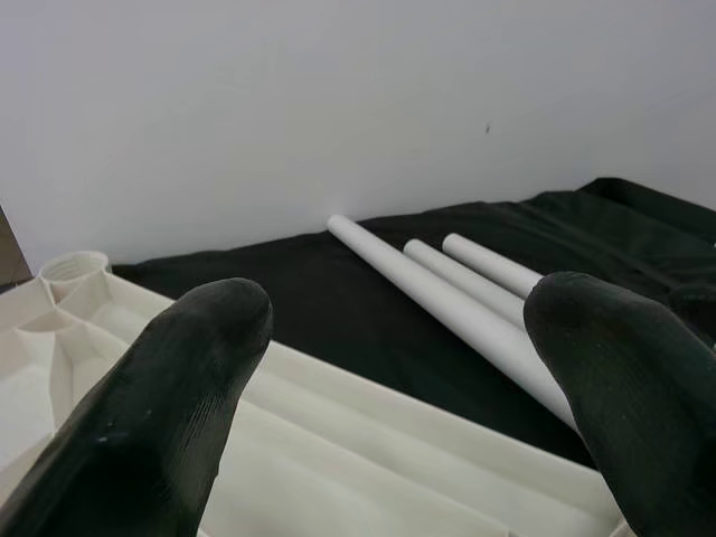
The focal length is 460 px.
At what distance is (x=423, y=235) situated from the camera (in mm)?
580

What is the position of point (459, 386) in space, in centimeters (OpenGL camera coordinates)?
(8.0, -9.7, -36.8)

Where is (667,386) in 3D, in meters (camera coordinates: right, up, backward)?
(0.043, -0.016, -0.062)

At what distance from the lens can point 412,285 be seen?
451 mm

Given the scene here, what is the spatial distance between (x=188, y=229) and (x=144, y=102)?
0.467 feet

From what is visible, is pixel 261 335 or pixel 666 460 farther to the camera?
pixel 261 335

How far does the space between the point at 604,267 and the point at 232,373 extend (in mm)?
552

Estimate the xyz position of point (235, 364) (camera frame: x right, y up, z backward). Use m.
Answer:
(-0.023, -0.017, -0.082)

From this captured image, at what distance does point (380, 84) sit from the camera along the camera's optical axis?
51.4 cm

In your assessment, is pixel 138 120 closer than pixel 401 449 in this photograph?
No

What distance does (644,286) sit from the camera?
1.634ft

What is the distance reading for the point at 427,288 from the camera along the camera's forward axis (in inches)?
17.19

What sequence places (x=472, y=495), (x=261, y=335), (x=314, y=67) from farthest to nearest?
1. (x=314, y=67)
2. (x=472, y=495)
3. (x=261, y=335)

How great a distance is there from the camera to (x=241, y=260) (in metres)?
0.53

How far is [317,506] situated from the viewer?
270 millimetres

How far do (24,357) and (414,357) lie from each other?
0.32 metres

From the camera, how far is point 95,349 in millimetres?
348

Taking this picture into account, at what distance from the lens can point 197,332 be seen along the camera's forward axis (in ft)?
0.24

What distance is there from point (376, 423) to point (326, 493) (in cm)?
5.3

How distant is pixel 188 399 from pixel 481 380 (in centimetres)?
34.4

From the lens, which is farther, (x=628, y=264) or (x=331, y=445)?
(x=628, y=264)

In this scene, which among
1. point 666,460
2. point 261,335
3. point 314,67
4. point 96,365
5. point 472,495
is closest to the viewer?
point 666,460

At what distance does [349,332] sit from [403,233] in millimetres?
193
